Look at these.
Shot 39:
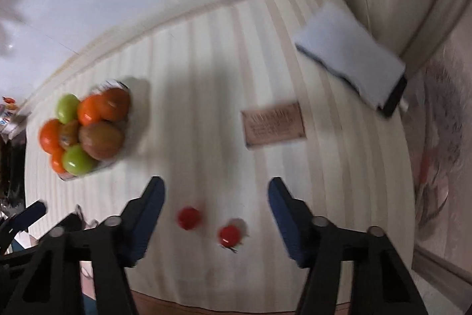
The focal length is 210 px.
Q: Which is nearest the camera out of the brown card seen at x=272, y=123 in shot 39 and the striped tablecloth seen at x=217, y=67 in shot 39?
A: The brown card sits closer.
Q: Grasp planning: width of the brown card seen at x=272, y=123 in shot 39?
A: The brown card seen at x=272, y=123 in shot 39: about 47 mm.
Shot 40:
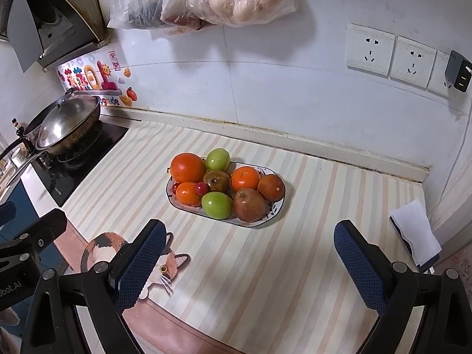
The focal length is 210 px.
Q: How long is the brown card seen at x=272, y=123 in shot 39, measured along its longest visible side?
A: It comes to about 76 mm.
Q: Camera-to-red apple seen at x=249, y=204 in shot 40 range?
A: Maybe 391 mm.
